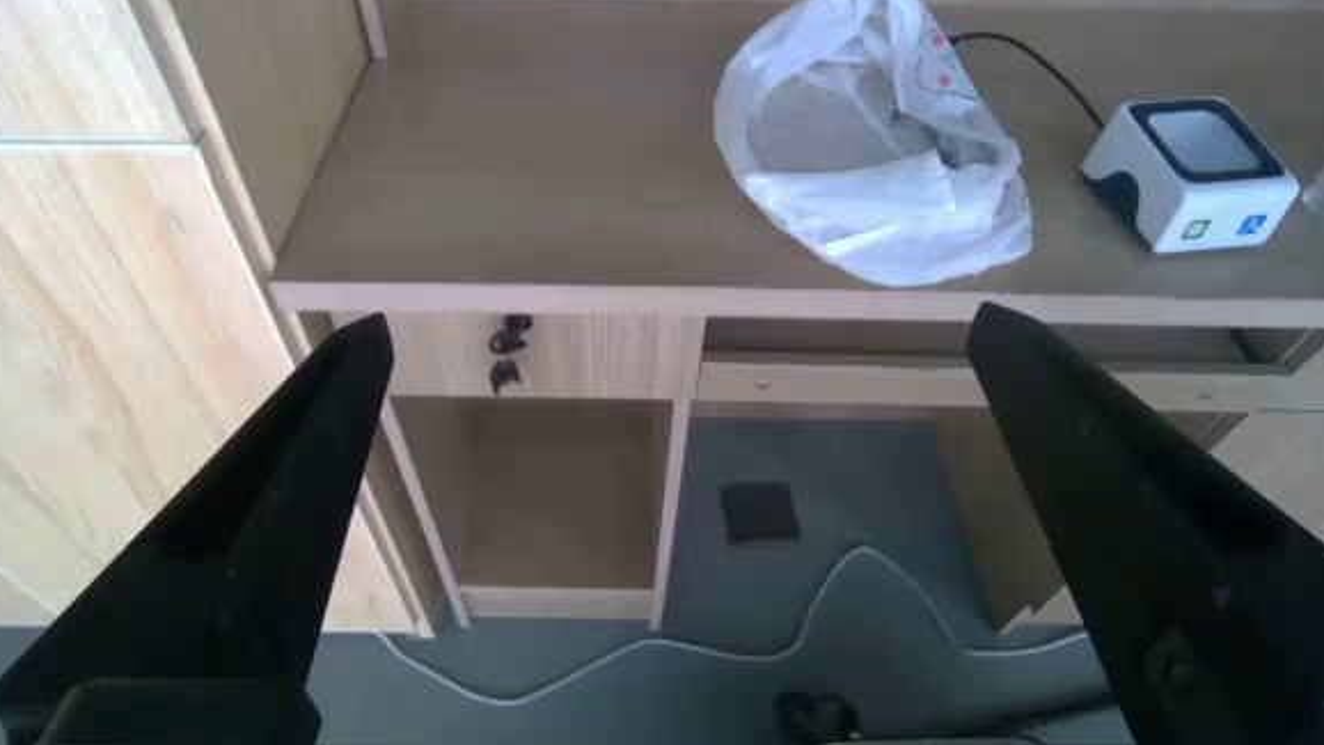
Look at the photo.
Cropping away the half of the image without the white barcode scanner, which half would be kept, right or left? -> right
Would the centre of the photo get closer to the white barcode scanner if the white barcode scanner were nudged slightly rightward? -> no
